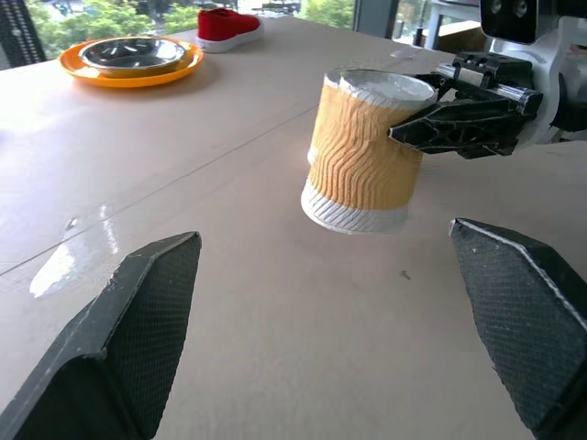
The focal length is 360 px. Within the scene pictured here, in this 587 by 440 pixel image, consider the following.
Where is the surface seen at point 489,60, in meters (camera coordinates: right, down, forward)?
(0.129, -0.106, 0.238)

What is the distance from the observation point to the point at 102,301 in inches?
2.58

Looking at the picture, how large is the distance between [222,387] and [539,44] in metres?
0.282

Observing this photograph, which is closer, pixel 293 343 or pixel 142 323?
pixel 142 323

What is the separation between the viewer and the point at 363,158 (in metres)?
0.234

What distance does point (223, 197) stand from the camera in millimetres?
308

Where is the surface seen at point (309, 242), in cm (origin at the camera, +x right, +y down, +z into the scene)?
(1.1, 1.6, 26.5)

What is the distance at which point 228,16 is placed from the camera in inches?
24.24

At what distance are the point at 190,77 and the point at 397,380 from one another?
1.600 feet

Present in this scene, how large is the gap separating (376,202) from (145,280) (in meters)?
0.203

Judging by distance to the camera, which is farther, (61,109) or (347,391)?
(61,109)

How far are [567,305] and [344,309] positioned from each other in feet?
0.558

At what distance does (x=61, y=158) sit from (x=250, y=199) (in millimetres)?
195

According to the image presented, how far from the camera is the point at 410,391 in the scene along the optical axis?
0.616ft

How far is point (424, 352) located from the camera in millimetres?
205

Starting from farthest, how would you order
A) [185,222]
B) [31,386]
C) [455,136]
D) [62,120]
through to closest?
[62,120]
[185,222]
[455,136]
[31,386]

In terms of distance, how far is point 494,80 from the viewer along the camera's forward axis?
0.234 m

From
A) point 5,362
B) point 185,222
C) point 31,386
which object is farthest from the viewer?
point 185,222

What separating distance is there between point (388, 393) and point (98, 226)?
0.761ft

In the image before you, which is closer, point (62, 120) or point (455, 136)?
point (455, 136)

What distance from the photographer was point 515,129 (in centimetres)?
23.9

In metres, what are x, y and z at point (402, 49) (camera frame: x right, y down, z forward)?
(0.209, -0.335, 0.703)

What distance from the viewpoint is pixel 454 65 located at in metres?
0.257
